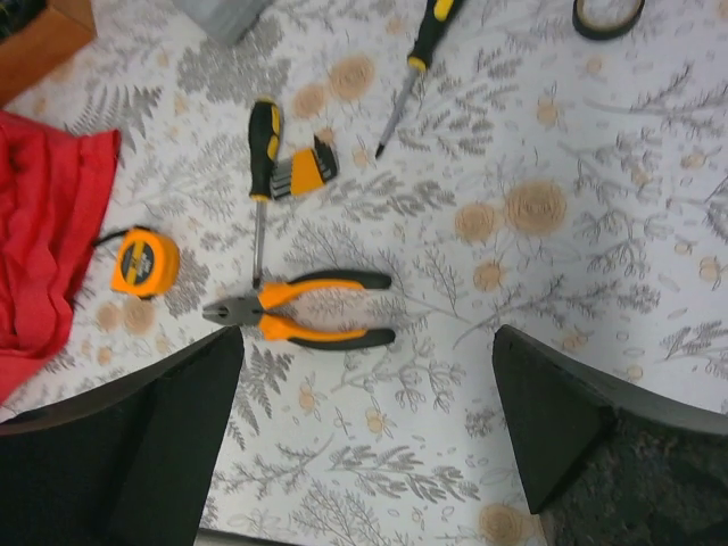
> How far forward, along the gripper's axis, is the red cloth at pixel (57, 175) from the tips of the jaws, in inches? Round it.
11
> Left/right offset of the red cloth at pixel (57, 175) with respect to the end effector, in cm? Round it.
left by 31
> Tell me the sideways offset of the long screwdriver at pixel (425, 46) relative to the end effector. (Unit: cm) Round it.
right by 4
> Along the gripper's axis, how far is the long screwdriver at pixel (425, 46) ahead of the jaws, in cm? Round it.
26
